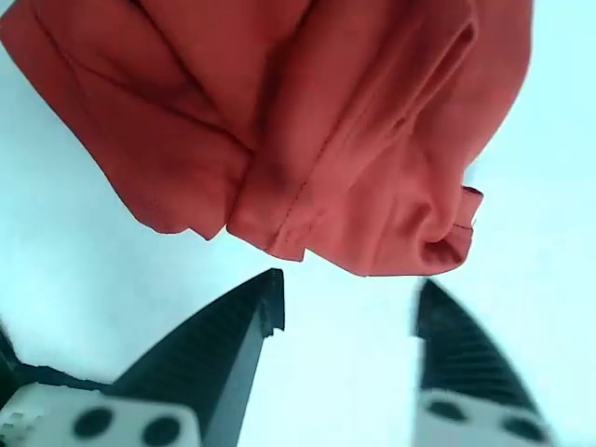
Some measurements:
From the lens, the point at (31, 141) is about 170 mm away.
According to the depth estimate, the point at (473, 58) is 161 mm from the camera.
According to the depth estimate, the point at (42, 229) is 183 mm from the camera.
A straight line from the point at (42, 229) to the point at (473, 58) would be 191 mm long.
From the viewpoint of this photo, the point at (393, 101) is 154 mm away.
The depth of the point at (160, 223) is 166 mm.
